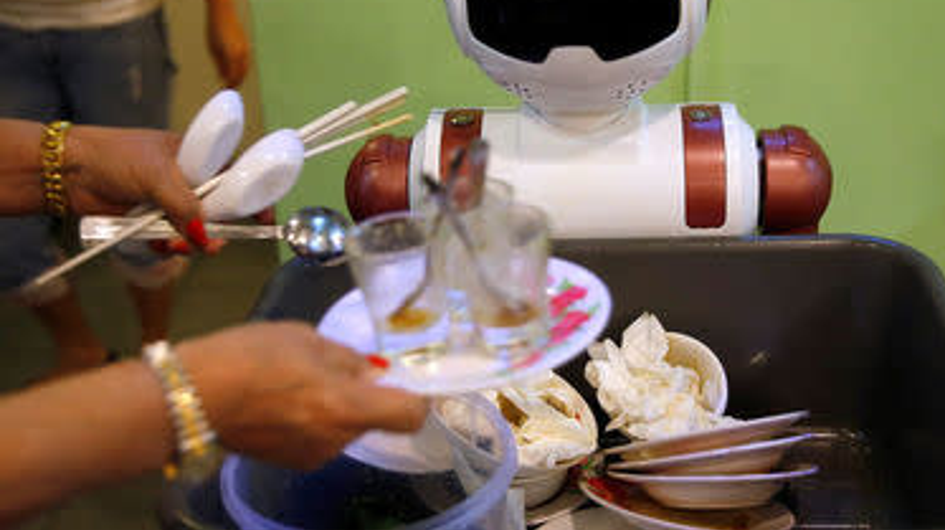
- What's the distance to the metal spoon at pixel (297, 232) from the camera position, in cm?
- Around 102.7 cm.
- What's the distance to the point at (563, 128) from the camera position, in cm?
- Around 108.8 cm.
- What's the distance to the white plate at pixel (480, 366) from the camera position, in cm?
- Around 79.2 cm.
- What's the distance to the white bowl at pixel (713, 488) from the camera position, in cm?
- Around 96.3 cm.
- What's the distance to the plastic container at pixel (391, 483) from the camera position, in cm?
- Around 99.6 cm.
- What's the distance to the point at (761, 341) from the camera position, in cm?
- Around 109.1 cm.
